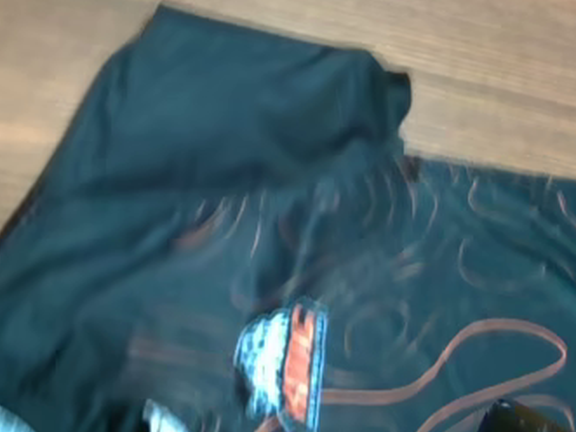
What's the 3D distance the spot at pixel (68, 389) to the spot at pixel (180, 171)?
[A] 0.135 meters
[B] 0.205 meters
A

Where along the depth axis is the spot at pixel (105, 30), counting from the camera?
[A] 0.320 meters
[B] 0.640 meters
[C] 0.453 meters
A

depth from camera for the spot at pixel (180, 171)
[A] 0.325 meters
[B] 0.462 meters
A

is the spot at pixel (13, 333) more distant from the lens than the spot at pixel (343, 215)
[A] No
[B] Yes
A

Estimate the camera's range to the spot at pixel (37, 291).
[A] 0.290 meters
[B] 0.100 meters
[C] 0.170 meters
A

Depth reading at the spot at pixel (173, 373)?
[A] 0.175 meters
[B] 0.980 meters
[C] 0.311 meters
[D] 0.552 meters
C

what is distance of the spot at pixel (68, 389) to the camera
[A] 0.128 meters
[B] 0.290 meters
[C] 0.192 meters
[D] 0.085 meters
B

